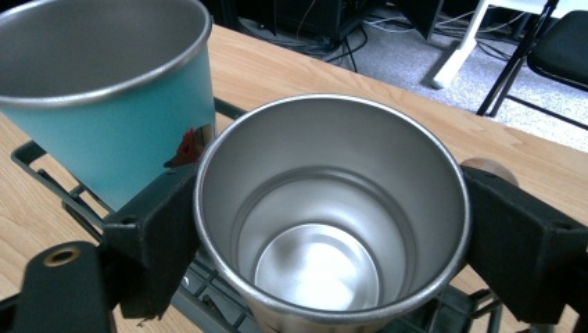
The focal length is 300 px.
### Estimate depth: the steel cup at (332,208).
13.1 cm.

### How far away does the surface at (214,33) sit from the point where this was shot?
45.0 cm.

### Can you tell if the teal cup at (125,104) is more than 20 cm away from the camera?
No.

### Of the surface at (494,42) and the surface at (511,79), is the latter farther from the camera?
No.

### please estimate depth for the surface at (283,21)
152.1 cm.

### If I'm looking through this camera, how far away is the surface at (454,188)?
8.4 cm.

### The surface at (433,72) — depth?
146.7 cm.

### Measure the straight-line distance from the teal cup at (125,104) to the steel cup at (332,208).
8.7 cm.

